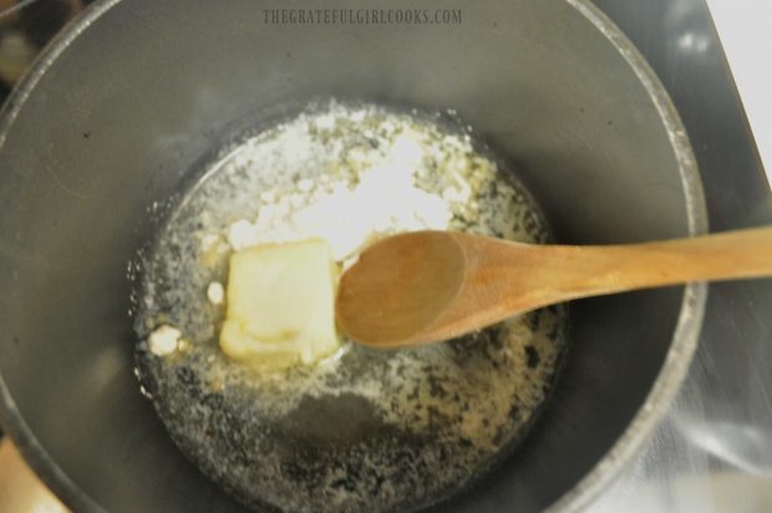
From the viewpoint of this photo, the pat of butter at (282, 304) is 30.8 centimetres away.
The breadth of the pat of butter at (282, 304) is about 3.4 centimetres.
